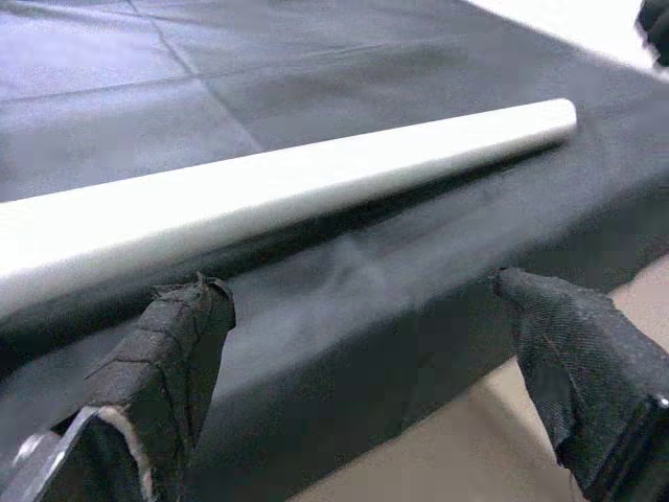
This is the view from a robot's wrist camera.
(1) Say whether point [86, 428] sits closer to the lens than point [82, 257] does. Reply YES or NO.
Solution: YES
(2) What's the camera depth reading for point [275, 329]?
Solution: Close to 7.3 inches.
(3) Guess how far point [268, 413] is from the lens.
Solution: I'd say 7.0 inches.
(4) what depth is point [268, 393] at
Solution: It's about 6.8 inches away.
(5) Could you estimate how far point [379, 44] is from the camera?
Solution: It's 18.8 inches away.
